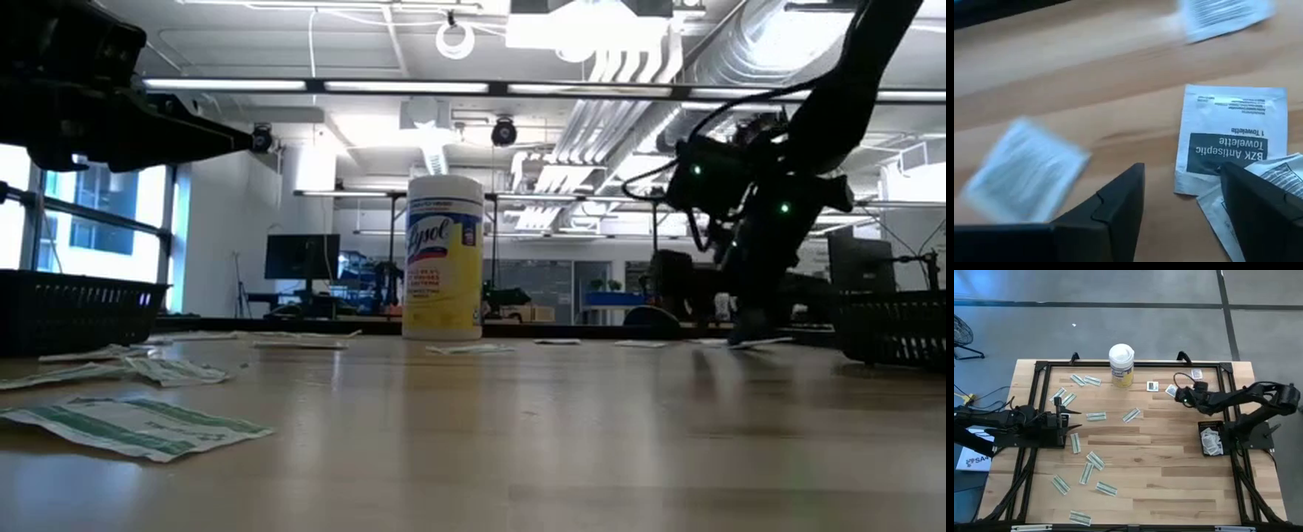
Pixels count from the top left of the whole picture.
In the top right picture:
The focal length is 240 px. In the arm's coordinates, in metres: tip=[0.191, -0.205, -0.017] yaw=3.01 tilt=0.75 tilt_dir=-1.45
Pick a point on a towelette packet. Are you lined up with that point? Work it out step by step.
Towelette packet: at (1229, 138)
Spot straight below the gripper: (1186, 172)
Error right in the picture ≈ 0.021 m
Error up in the picture ≈ 0.015 m
Picture right, in the arm's axes = (cos(yaw), sin(yaw)) = (cos(3.01), sin(3.01)) = (-0.991, 0.131)
Picture up, in the arm's axes = (-sin(yaw), cos(yaw)) = (-0.131, -0.991)
Move = error right × picture right + error up × picture up = 0.021 × (-0.991, 0.131) + 0.015 × (-0.131, -0.991) = (-0.023, -0.012) m
Target = tip + move = (0.191, -0.205) + (-0.023, -0.012) = (0.168, -0.217) m
Length of the move = √((-0.023)² + (-0.012)²) = 0.026 m
Lined up (within 0.02 m)? 0.026 ≥ 0.02, so no
